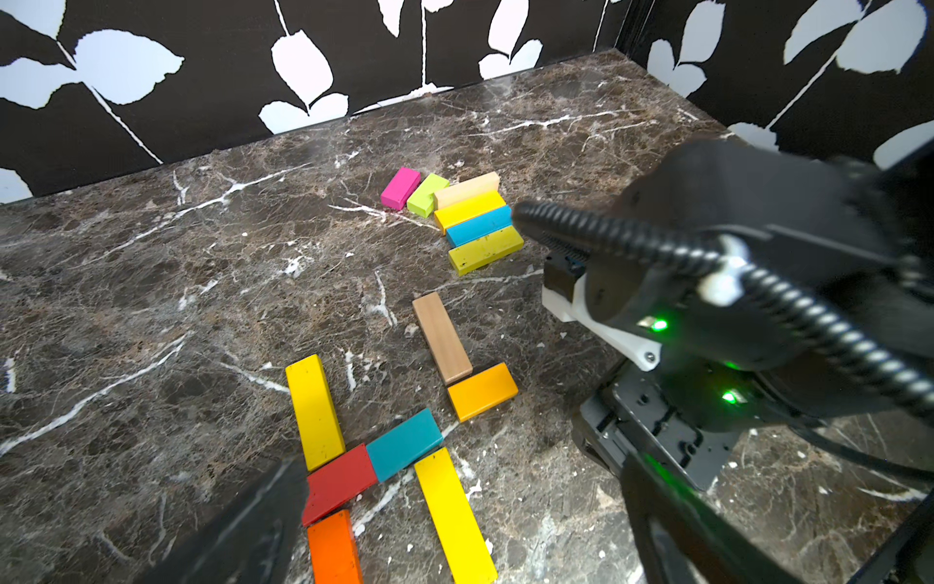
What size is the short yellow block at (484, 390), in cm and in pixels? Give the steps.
True size ~ 5.9 cm
Endpoints: (454, 405), (512, 377)
Apparent size = sqrt((512 - 454)**2 + (405 - 377)**2) = 64 px
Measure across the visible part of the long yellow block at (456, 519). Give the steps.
True size ~ 2.9 cm
Endpoints: (436, 527), (472, 513)
Apparent size = sqrt((472 - 436)**2 + (527 - 513)**2) = 39 px
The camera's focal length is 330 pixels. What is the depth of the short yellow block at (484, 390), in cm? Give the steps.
Distance = focal length * true size / apparent size = 330 * 5.9 / 64 = 30.4 cm
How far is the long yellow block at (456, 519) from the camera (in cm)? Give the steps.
Distance = focal length * true size / apparent size = 330 * 2.9 / 39 = 24.5 cm
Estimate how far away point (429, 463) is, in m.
0.269
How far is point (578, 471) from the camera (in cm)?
28.3
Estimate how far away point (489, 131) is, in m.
0.527
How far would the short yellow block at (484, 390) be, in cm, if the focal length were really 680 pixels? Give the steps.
Distance = focal length * true size / apparent size = 680 * 5.9 / 64 = 62.7 cm
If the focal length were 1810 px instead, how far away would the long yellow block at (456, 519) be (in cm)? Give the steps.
Distance = focal length * true size / apparent size = 1810 * 2.9 / 39 = 134.6 cm
